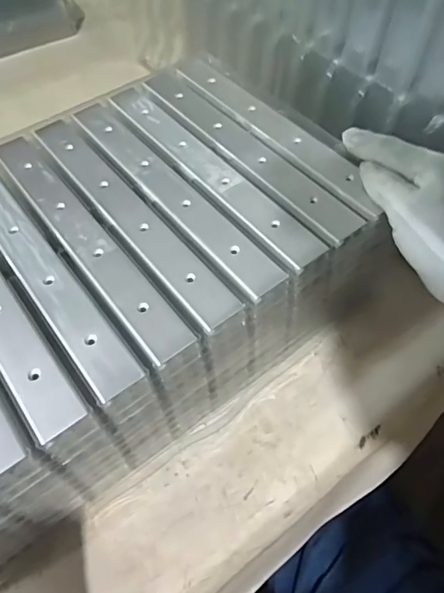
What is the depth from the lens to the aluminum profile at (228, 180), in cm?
38.3
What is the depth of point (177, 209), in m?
0.365
